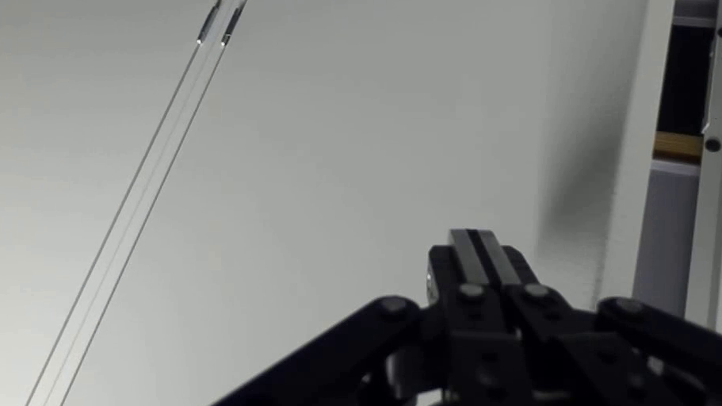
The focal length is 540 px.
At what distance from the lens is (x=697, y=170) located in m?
0.59

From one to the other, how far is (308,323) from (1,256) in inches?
17.37

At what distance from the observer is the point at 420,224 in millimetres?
613

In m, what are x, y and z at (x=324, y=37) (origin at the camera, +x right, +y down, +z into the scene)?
(-0.049, -0.226, 0.739)

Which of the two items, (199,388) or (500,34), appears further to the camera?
(500,34)

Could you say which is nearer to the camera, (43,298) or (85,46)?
(43,298)

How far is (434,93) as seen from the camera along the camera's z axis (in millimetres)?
668

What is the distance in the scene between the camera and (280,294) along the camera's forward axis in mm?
612

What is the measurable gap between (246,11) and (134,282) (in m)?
0.41

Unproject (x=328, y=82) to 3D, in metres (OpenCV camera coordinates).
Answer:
(-0.042, -0.159, 0.710)

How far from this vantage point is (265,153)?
0.69 meters

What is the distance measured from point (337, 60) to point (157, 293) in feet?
1.22

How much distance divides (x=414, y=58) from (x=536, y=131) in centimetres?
18.4

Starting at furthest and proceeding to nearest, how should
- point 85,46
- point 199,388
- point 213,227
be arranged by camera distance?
point 85,46 → point 213,227 → point 199,388

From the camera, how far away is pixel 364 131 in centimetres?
67.1

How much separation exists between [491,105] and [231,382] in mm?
432

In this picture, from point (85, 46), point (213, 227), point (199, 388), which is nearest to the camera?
point (199, 388)

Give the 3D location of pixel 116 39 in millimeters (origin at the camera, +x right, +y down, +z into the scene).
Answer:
(-372, -250, 829)

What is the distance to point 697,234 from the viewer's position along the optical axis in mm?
558

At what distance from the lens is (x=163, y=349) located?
61.8 centimetres

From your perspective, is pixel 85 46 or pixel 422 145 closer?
pixel 422 145

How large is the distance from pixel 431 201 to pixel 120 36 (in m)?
0.56

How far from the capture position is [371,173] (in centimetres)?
64.9
